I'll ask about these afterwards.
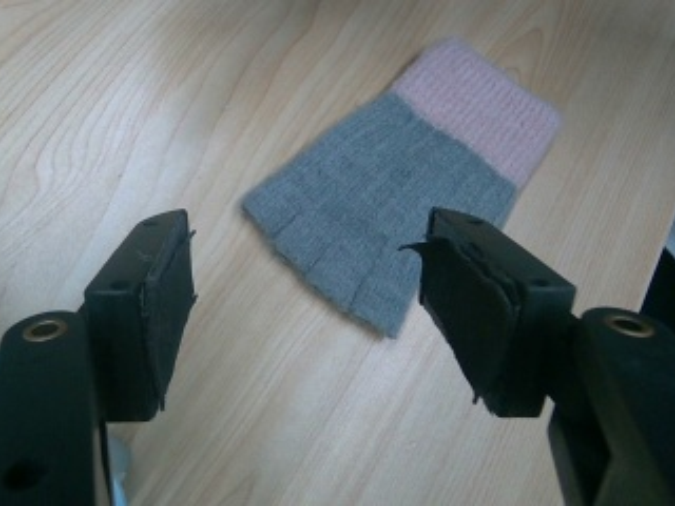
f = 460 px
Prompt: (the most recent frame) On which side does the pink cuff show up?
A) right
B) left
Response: A)

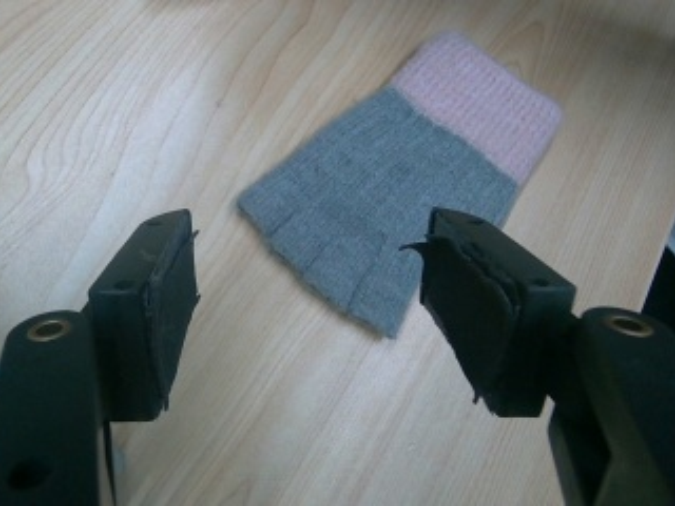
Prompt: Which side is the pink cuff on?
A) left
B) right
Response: B)

